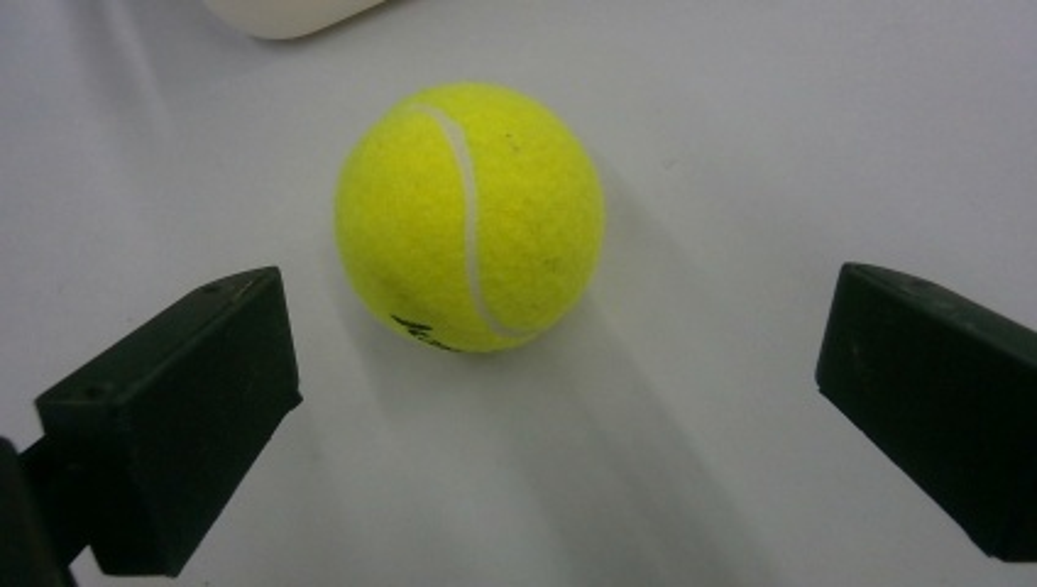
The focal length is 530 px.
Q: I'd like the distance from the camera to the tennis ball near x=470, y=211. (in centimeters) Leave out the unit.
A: 10.7
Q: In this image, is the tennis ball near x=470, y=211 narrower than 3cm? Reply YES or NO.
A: NO
